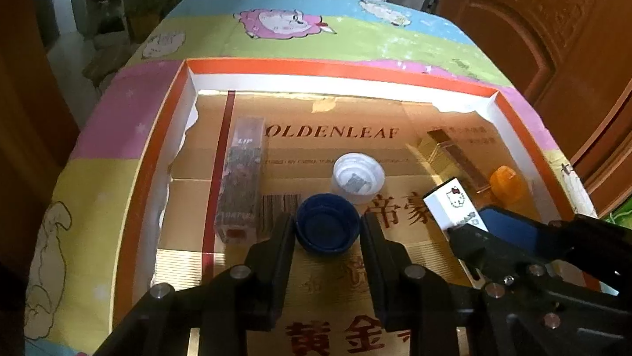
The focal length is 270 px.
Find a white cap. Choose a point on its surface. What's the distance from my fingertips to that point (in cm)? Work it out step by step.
Where the fingertips would meet: pixel (328, 221), depth ≈ 13.1 cm
White cap: pixel (357, 178), depth ≈ 15.2 cm
Ahead = object depth - fingertip depth = 15.2 - 13.1 = 2.1 cm
Right of the fingertips ≈ 1.6 cm
Down from the fingertips ≈ -1.9 cm
Straight-line distance = √(ahead² + right² + down²) = √(2.1² + 1.6² + (-1.9)²) = 3.3 cm
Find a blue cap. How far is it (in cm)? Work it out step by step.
Position in the image: (327, 229)
Edges: (327, 193), (327, 255)
Size in pixels = 255 - 193 = 62 px
Physical size ≈ 2.9 cm
Distance from the camera = focal length · physical size / size in pixels = 270 · 2.9 / 62 = 12.6 cm
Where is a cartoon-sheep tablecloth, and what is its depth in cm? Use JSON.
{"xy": [288, 37], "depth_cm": 29.0}
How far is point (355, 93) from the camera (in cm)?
22.3
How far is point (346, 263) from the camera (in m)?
0.131
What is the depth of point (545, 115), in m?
0.502
